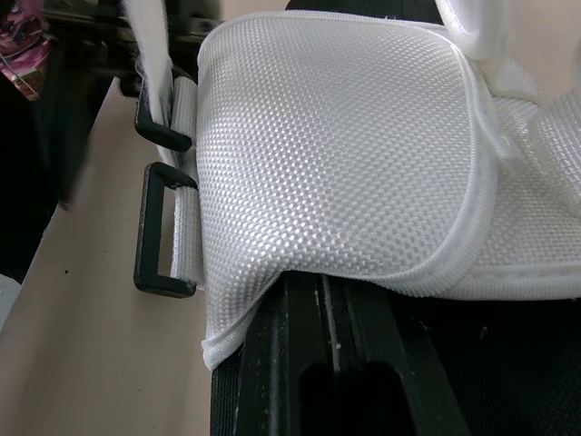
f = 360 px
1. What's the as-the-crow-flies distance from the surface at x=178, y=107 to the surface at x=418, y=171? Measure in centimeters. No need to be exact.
7
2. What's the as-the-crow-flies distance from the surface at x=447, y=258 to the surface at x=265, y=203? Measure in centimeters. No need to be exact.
3
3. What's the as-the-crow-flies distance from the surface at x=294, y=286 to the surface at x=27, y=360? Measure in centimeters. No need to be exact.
12
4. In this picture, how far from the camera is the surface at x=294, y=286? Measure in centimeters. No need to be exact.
6
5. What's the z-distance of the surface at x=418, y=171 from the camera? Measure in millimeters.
71
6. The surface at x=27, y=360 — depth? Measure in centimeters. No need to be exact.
12
